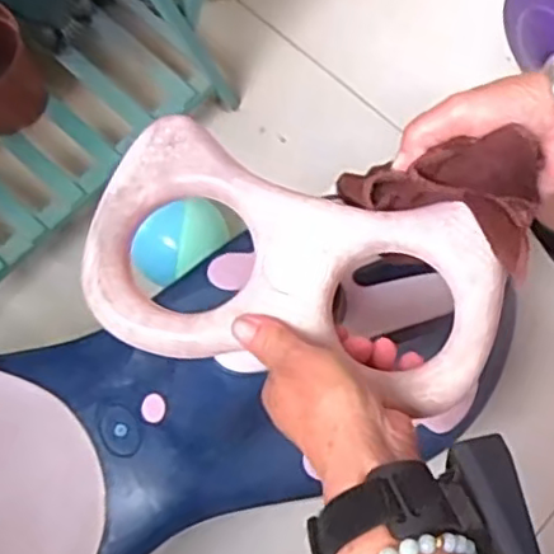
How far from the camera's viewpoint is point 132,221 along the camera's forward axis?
0.45m

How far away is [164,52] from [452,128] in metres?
0.57

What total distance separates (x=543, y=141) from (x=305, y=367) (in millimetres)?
182

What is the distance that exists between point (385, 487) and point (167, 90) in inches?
25.24

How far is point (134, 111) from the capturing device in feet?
2.87

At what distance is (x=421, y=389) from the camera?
403 millimetres

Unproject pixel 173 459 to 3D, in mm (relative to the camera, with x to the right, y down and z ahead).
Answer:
(-74, 135, 575)

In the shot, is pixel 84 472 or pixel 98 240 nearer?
pixel 98 240

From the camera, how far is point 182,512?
591mm

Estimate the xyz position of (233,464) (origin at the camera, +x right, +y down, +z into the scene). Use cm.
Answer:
(-3.2, 14.5, 59.1)

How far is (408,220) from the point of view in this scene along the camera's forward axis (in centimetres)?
43.1

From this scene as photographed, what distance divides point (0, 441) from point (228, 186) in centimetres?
30.2

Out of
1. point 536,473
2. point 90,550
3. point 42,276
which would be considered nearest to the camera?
point 90,550

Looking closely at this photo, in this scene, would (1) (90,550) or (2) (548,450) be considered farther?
(2) (548,450)

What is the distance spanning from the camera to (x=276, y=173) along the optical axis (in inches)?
34.95

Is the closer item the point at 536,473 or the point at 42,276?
the point at 536,473

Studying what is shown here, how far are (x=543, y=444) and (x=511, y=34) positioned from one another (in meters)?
0.45

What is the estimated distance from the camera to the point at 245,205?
443mm

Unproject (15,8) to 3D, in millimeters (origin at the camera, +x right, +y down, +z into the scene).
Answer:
(-250, -261, 840)

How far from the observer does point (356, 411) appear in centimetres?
34.6

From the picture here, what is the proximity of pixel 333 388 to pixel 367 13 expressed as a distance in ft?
2.34

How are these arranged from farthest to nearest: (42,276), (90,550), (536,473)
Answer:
(42,276) → (536,473) → (90,550)

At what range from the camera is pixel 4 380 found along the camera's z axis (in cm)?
62.6
